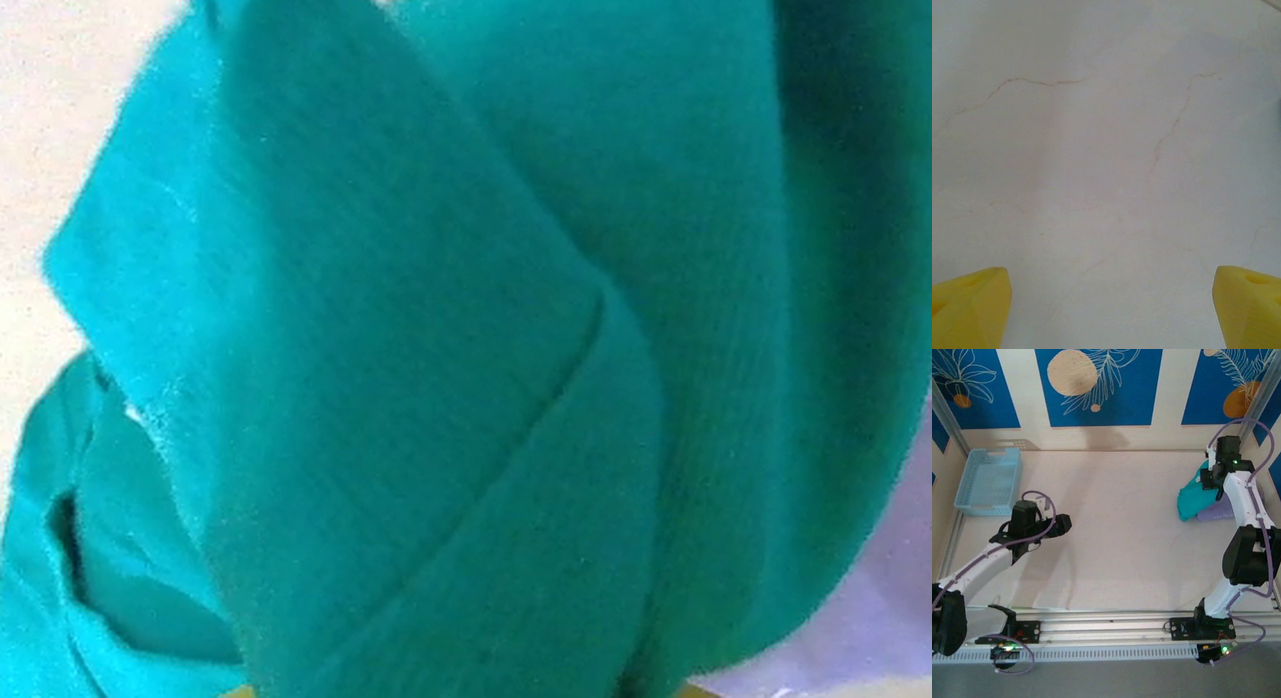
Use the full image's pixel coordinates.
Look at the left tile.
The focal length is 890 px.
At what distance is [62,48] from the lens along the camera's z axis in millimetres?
270

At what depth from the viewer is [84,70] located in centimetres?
27.0

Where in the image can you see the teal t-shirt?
[498, 383]

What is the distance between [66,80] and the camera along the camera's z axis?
0.881 ft

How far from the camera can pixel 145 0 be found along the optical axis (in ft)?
0.90

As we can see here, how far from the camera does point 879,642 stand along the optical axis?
0.24m

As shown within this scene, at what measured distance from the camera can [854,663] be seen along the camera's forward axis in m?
0.24

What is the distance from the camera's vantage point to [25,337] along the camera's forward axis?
0.26 metres
